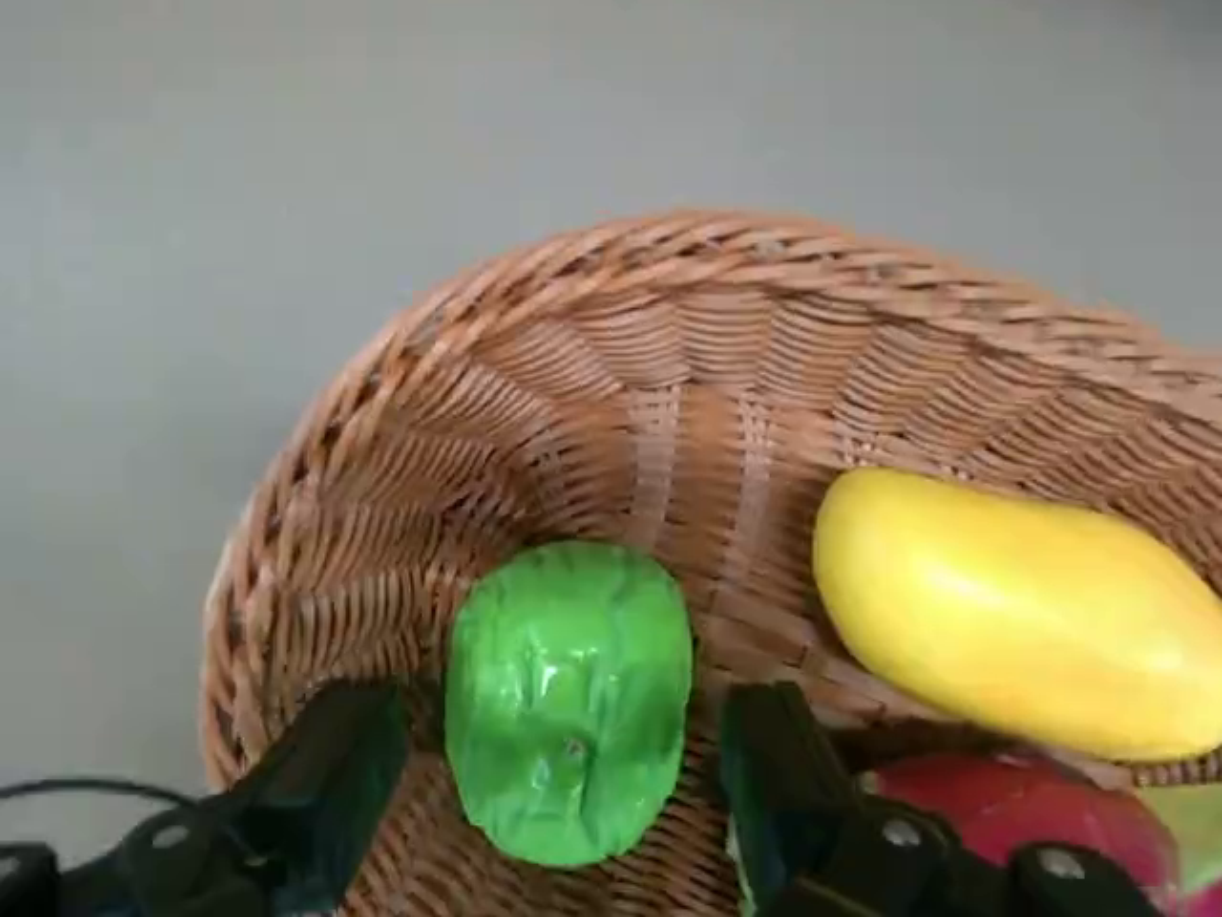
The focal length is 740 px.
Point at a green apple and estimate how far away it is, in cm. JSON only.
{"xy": [568, 702], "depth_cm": 16.1}
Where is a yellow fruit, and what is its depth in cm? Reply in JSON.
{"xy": [1024, 614], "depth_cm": 17.8}
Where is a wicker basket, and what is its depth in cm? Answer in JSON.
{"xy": [736, 266], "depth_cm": 17.0}
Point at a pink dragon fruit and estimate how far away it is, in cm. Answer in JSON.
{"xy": [1024, 812], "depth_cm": 17.2}
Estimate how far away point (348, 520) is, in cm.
19.1
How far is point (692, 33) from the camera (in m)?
0.236
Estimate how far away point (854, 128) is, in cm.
24.0
